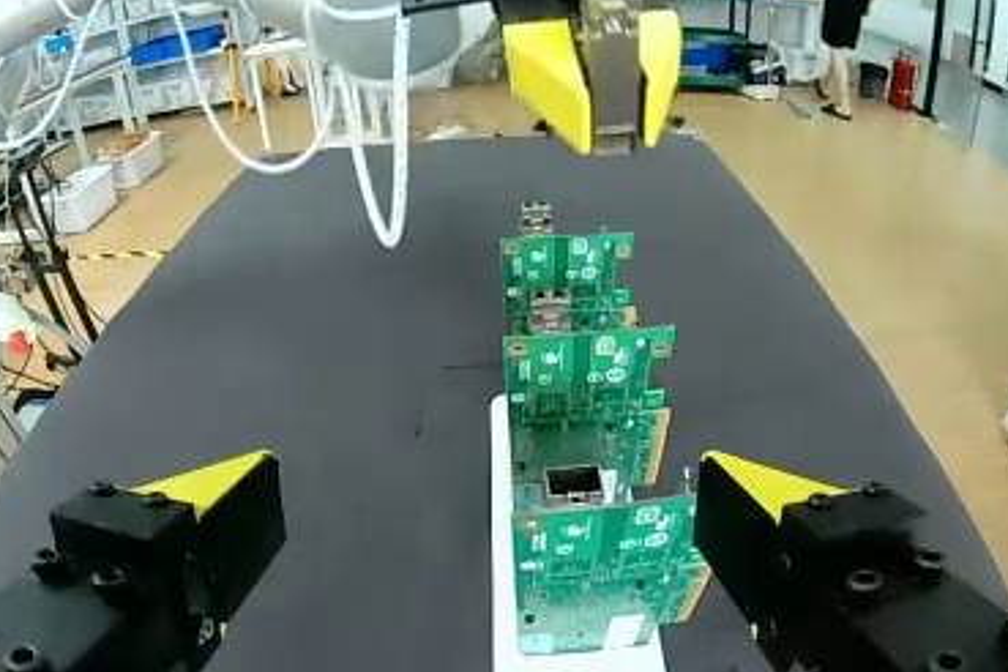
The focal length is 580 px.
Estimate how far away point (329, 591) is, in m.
0.26
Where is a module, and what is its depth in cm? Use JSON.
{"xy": [610, 566], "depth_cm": 16.1}
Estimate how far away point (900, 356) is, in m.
1.41
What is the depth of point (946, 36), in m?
3.29
